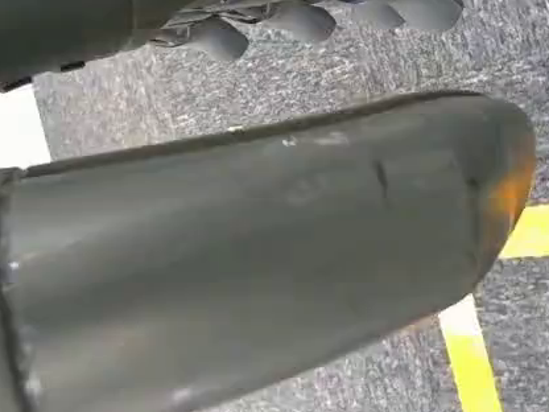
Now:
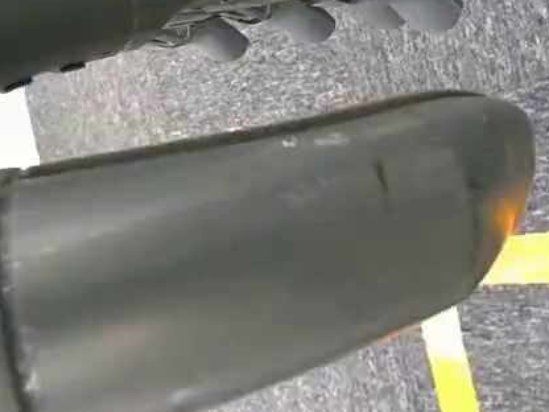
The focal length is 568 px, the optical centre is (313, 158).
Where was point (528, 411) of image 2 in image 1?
[545, 385]
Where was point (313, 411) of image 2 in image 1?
[327, 391]
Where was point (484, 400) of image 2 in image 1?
[501, 376]
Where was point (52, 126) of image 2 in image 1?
[60, 114]
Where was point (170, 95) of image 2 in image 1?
[176, 82]
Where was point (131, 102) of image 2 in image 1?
[137, 88]
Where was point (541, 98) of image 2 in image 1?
out of view
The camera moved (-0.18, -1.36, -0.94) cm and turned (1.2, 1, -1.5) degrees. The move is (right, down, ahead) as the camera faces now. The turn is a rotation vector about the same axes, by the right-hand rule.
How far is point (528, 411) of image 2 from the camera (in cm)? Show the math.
Match in image 1: (545, 385)
Lens distortion: small
Corrected for the turn = (545, 385) rotated by (-1.2, -1, 1.5) degrees = (529, 403)
Shift in y = 403 - 411 = -8 px, too small to triangulate
Depth by eye ≈ 63.4 cm
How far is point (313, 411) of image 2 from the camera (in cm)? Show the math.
Match in image 1: (327, 391)
Lens distortion: small
Corrected for the turn = (327, 391) rotated by (-1.2, -1, 1.5) degrees = (311, 405)
Shift in y = 405 - 411 = -6 px, too small to triangulate
Depth by eye ≈ 86.5 cm
